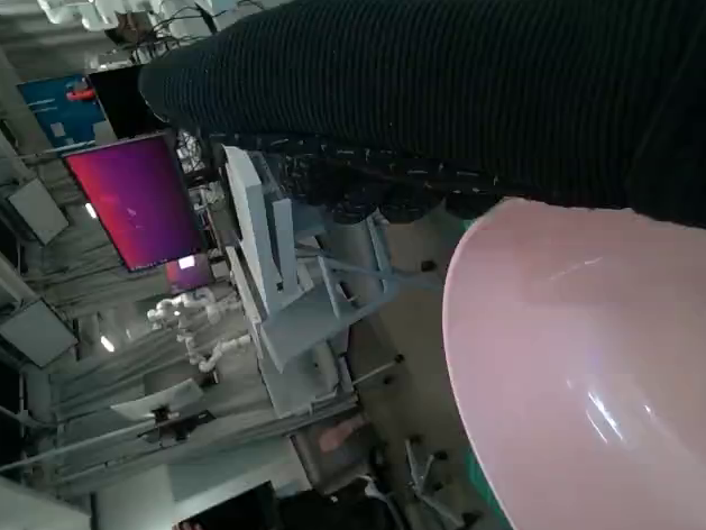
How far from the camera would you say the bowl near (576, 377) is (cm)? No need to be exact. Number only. 19
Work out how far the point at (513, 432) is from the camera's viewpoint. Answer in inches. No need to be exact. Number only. 8
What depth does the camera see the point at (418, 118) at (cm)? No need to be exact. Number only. 7
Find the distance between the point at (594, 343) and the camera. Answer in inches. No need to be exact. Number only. 7
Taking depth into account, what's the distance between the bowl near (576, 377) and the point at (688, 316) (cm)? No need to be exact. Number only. 5
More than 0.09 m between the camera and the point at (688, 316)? yes
